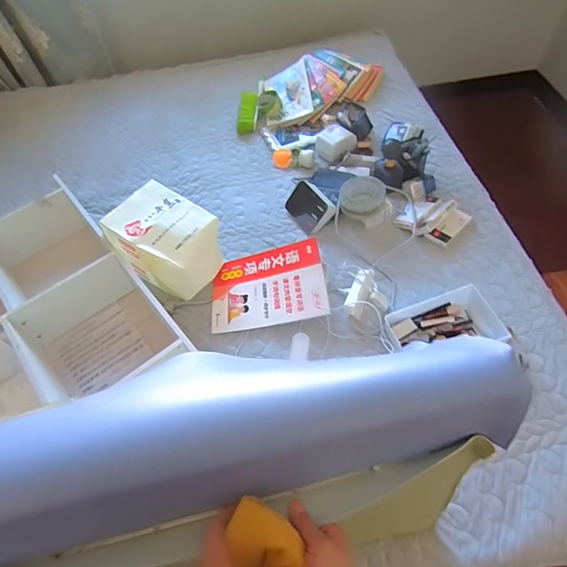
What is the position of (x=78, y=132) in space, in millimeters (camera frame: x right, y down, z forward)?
(-711, -525, 1388)

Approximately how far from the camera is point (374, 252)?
1045mm

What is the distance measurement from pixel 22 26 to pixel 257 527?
6.111 feet

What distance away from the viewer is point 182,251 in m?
0.923

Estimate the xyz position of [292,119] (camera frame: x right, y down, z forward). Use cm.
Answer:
(3.0, -56.3, 137.0)

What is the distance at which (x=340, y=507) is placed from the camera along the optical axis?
44.5 centimetres

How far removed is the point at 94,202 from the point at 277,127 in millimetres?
645

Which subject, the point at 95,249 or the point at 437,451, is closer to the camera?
the point at 437,451

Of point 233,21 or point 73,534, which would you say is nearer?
point 73,534

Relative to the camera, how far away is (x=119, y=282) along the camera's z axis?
997 mm

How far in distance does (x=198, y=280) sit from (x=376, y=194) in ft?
1.681

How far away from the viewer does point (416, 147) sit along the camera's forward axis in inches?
43.25

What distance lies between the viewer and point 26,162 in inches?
52.34

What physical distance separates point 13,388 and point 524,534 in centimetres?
108.5

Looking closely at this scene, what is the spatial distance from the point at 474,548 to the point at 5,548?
68.6 centimetres

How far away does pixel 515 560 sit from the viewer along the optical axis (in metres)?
0.670

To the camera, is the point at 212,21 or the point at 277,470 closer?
the point at 277,470

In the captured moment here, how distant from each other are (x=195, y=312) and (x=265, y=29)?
5.325ft

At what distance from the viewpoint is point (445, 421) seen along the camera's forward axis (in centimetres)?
39.2

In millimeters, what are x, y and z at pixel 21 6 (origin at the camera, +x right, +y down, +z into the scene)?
(-944, -999, 1442)

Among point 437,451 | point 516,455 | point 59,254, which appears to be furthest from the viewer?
point 59,254

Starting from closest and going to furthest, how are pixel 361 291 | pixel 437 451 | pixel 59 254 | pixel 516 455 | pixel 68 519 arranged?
pixel 68 519, pixel 437 451, pixel 516 455, pixel 361 291, pixel 59 254

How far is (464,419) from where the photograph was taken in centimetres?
39.4
